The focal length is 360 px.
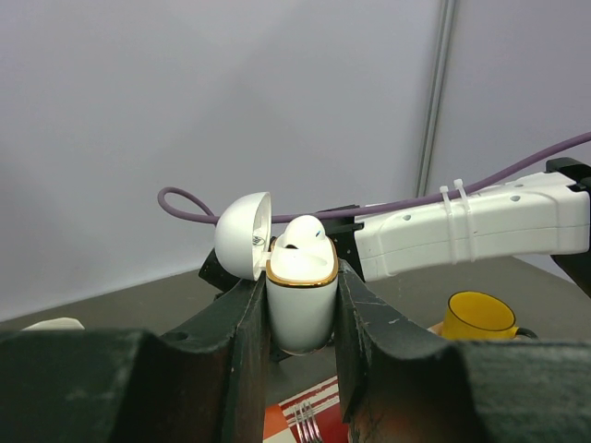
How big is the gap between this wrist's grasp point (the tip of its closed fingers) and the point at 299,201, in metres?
0.739

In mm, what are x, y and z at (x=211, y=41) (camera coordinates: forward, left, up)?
(649, 162, 328)

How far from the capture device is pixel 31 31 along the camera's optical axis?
1.699 ft

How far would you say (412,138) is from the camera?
1015mm

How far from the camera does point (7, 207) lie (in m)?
0.577

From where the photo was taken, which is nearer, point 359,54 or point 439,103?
point 359,54

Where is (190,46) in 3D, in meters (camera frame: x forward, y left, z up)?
(0.635, 0.194, 0.311)

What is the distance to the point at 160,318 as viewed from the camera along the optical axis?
61.5 centimetres

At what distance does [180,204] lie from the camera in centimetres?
73.0

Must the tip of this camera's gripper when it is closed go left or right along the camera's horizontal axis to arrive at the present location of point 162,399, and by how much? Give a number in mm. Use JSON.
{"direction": "left", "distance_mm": 16}

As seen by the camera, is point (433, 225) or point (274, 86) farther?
point (274, 86)

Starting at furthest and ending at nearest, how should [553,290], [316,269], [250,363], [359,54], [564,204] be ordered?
[359,54]
[553,290]
[564,204]
[316,269]
[250,363]

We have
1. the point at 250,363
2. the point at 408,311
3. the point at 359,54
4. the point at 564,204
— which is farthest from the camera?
the point at 359,54

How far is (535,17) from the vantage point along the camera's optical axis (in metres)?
0.744

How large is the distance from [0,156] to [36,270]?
0.205 m

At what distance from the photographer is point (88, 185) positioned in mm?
629

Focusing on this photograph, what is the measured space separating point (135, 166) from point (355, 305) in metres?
0.659

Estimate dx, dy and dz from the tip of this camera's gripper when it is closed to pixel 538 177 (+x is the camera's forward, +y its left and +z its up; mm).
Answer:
(161, -206, 58)

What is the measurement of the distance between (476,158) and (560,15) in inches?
13.06

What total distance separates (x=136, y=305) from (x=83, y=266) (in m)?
0.133

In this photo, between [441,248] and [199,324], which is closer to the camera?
[199,324]

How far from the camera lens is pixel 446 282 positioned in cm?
72.3

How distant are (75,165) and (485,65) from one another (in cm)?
90.4

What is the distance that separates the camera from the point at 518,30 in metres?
0.777

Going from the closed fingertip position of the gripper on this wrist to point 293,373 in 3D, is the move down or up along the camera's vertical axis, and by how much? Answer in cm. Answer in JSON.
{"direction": "down", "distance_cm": 19.5}

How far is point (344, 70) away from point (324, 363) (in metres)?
0.629

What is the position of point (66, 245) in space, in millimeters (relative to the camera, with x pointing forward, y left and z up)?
(645, 421, -43)
